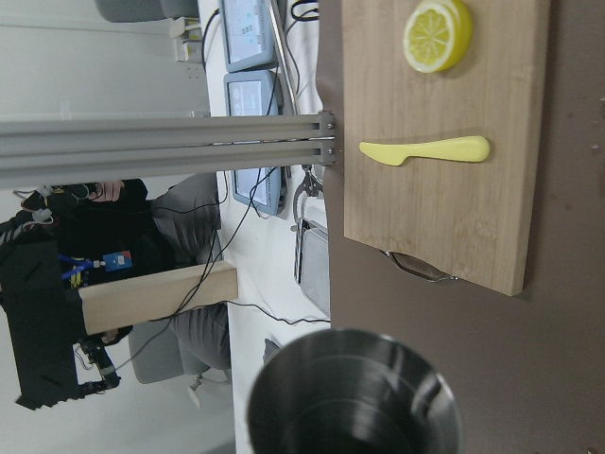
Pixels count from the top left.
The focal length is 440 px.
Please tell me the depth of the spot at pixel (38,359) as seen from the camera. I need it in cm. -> 101.6
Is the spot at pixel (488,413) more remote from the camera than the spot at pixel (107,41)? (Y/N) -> N.
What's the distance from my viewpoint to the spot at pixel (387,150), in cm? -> 48.0
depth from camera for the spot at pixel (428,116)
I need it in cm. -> 43.2
